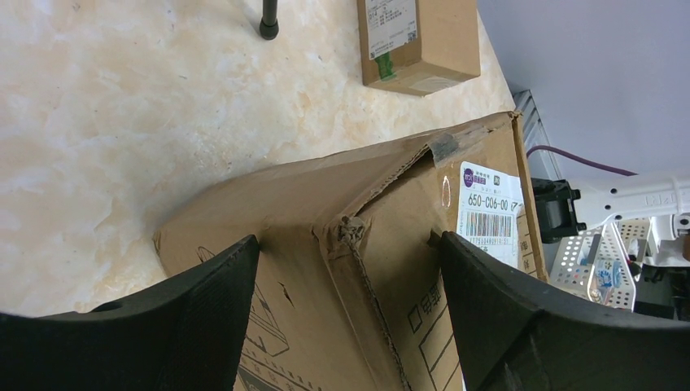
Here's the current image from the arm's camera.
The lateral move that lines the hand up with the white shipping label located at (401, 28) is 56 millimetres right.
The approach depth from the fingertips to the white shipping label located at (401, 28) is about 312 millimetres.
